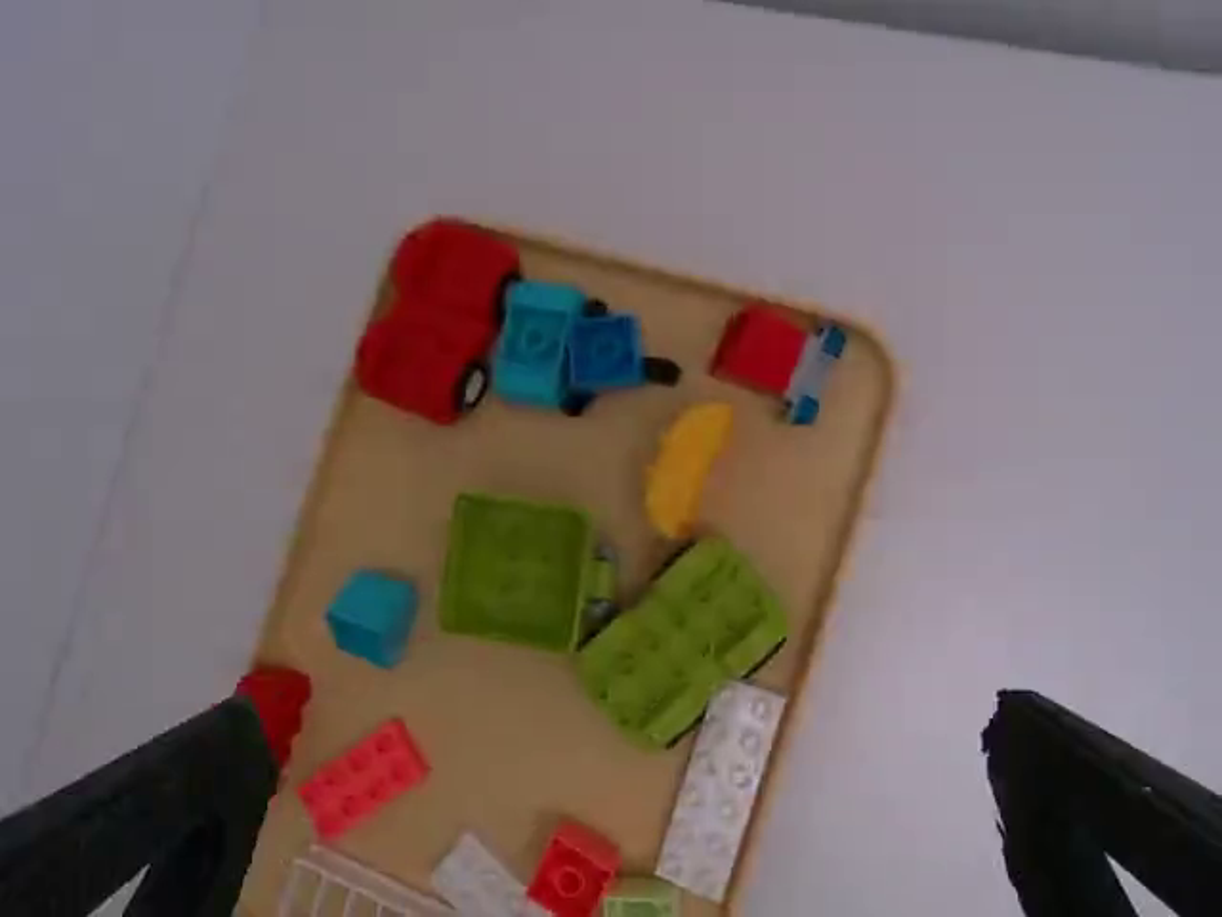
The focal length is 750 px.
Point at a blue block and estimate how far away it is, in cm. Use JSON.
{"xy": [371, 616], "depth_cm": 35.5}
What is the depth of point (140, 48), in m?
0.372
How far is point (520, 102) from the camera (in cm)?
39.9
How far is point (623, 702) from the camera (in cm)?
33.3
